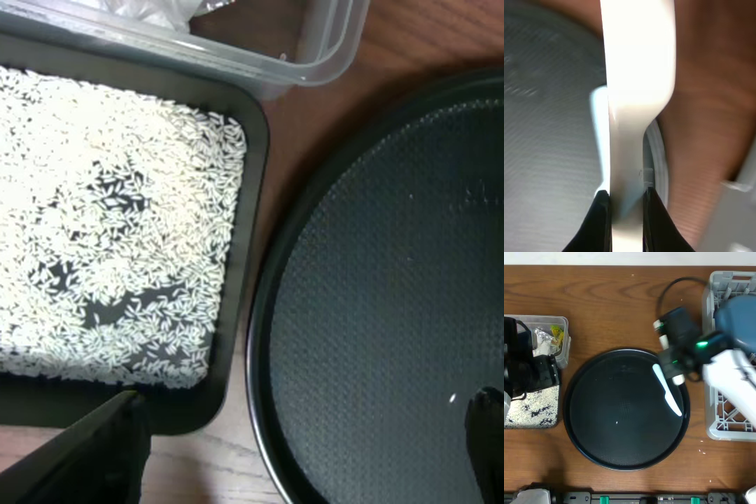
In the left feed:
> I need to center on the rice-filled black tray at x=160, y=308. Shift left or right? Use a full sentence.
To grasp the rice-filled black tray at x=160, y=308, the jaws have to slide left.
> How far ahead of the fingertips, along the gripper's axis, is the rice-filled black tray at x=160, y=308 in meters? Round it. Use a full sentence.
The along-axis distance from the fingertips to the rice-filled black tray at x=160, y=308 works out to 0.16 m.
